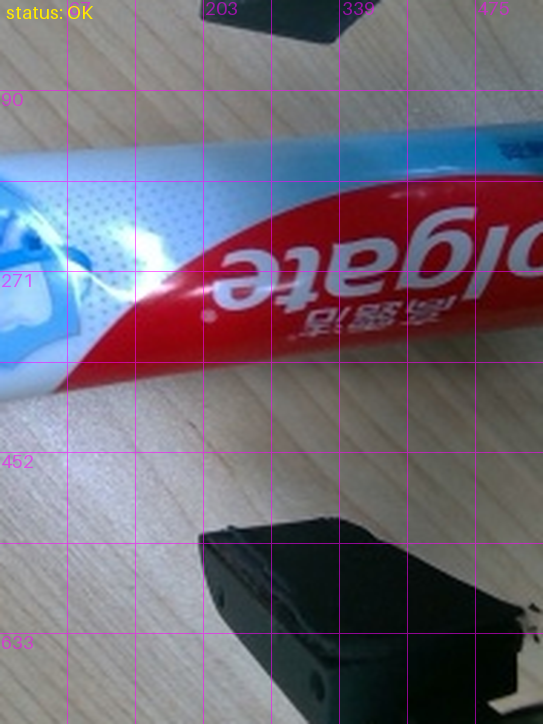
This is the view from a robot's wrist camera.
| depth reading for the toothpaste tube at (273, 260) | 10.0 cm. |
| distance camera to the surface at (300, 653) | 7.2 cm. |
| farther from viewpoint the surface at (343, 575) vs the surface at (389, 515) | The surface at (389, 515). |
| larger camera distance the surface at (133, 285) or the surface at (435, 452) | The surface at (435, 452). |
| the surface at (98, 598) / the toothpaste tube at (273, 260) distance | 7.9 cm. |
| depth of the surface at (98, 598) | 12.8 cm. |
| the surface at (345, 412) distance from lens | 13.5 cm. |
